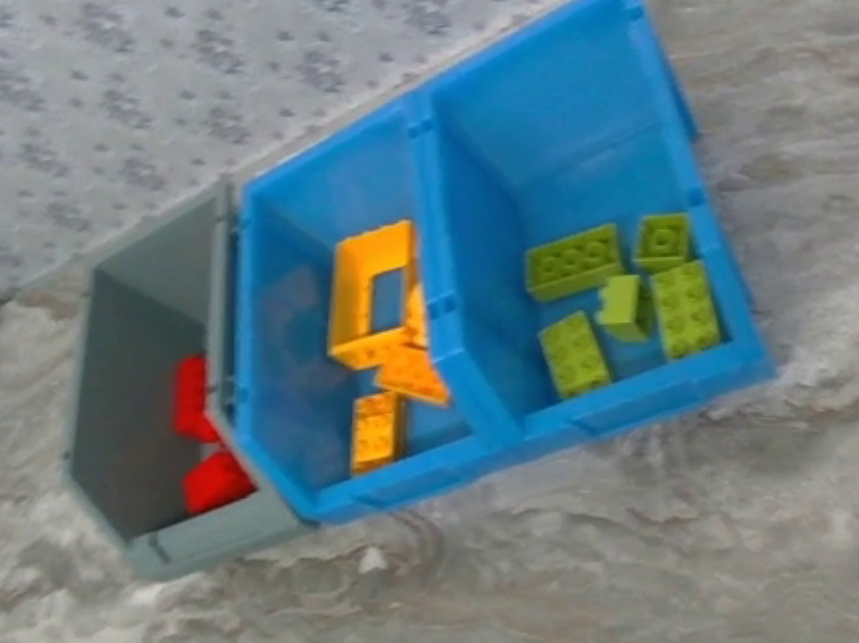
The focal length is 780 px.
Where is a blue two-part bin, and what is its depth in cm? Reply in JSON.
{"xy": [559, 133], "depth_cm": 53.2}
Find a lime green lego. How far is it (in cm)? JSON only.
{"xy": [571, 264], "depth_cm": 51.0}
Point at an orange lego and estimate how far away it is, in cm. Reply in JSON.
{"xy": [369, 254], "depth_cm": 59.6}
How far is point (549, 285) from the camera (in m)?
0.506
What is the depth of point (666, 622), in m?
0.424
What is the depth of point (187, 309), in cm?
66.4
